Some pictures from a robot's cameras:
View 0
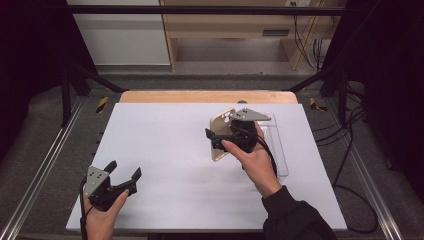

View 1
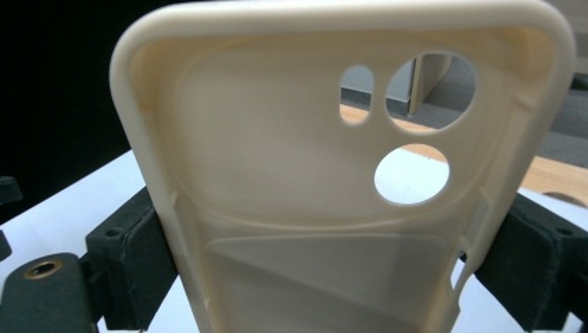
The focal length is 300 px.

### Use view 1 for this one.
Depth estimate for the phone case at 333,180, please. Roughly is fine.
About 0.07 m

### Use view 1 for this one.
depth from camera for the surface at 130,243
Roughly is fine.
About 0.06 m

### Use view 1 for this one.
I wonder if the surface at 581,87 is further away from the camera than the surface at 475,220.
Yes

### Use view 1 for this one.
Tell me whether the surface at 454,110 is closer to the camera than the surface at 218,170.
No

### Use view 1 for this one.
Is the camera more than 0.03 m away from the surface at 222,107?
Yes

